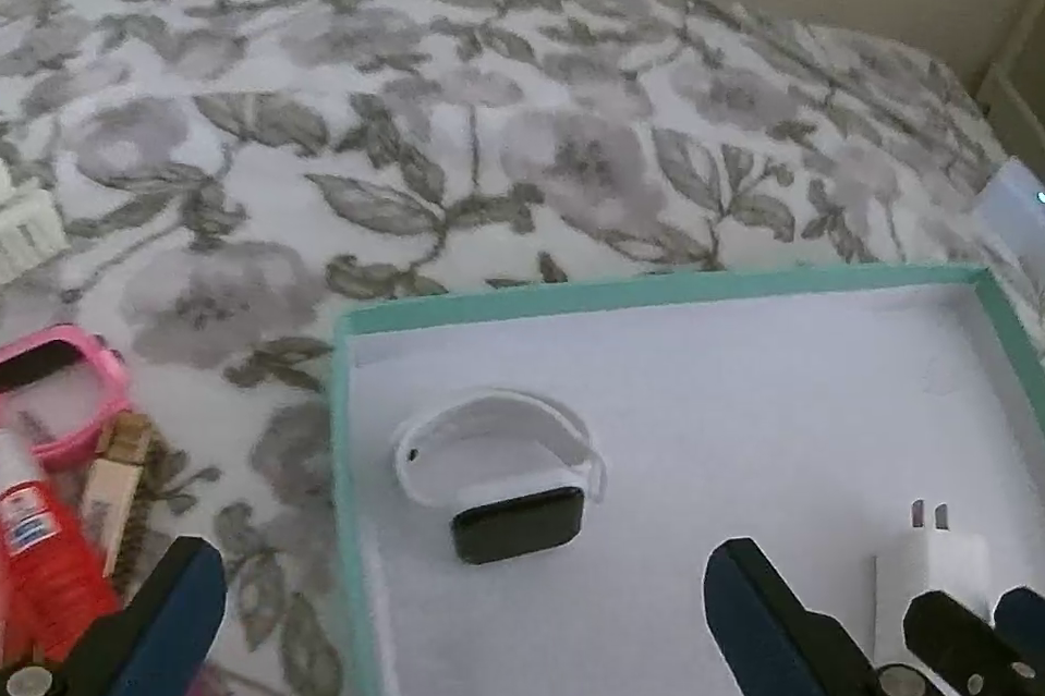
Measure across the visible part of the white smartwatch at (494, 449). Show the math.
Physical size: about 5.0 cm
Edges: (481, 390), (519, 554)
Size in the image = sqrt((519 - 481)^2 + (554 - 390)^2) = 168 px
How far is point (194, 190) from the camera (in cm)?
26.4
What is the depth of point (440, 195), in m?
0.269
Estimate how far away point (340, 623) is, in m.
0.183
